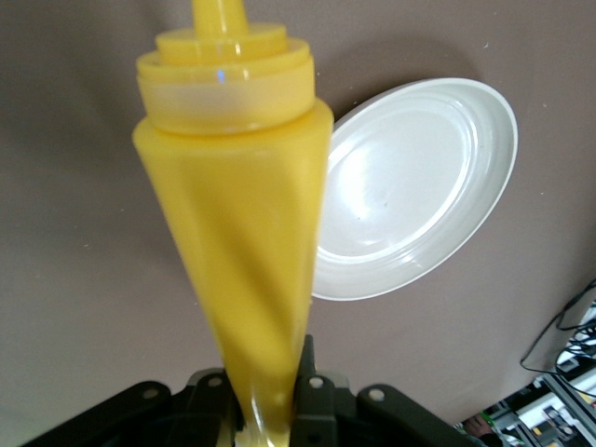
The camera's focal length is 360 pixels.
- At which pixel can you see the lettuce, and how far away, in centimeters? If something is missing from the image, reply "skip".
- skip
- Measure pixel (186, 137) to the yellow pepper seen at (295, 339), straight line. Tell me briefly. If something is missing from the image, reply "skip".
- skip
- Where along the depth axis is the bottle seen at (242, 233), counting from the camera? Tell me briefly. If something is missing from the image, reply "skip".
- Depth: 7.6 centimetres.
